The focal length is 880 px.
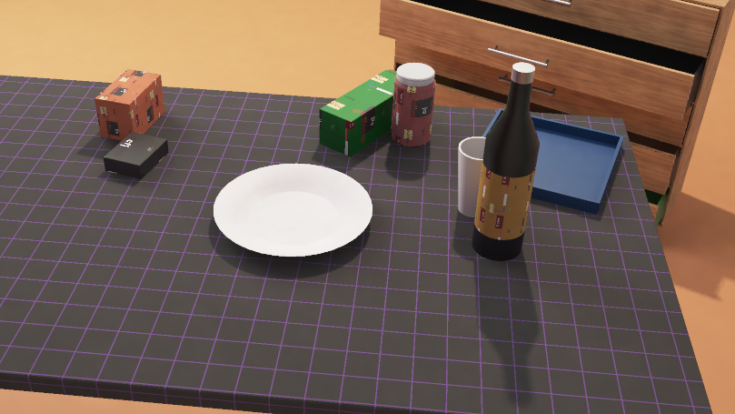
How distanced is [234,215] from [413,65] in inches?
16.56

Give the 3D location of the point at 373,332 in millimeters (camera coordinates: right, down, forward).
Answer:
(9, 169, 1191)

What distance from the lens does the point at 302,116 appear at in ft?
5.44

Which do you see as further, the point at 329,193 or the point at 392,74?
the point at 392,74

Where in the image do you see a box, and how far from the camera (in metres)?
(130, 105), 1.517 metres

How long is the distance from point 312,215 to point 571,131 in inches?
21.11

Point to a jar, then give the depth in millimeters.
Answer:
(412, 105), 1523 millimeters

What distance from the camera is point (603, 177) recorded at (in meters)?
1.51

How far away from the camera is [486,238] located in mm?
1311

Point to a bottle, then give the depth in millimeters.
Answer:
(507, 174), 1236 millimeters

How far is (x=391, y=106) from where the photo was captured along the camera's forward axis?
1594 millimetres

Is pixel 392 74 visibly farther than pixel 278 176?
Yes

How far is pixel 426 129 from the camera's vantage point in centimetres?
156.2

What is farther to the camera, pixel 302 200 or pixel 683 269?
pixel 683 269

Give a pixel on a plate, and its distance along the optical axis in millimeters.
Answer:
[293,209], 1406 millimeters

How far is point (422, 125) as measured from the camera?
155.0 cm

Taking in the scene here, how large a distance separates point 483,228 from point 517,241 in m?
0.06

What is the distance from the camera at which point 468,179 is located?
1370 mm

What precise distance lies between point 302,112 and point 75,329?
0.66 metres

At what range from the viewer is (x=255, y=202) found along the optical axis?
4.653 ft

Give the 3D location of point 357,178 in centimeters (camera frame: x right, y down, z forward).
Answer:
(-1.7, -4.8, 149.2)
